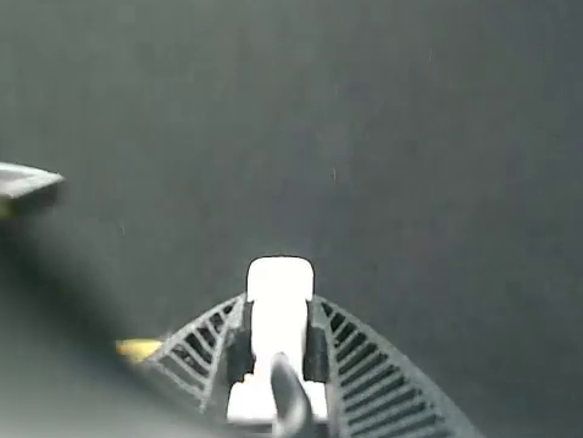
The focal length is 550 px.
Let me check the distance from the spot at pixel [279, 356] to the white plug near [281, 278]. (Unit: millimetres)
around 18 mm
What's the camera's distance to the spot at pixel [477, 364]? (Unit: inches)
around 9.0 in
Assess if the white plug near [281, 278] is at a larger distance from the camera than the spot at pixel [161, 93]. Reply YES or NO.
NO
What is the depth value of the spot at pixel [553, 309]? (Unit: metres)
around 0.231 m
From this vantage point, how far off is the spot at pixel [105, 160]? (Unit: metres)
around 0.284 m
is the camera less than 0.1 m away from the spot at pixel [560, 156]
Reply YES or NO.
NO
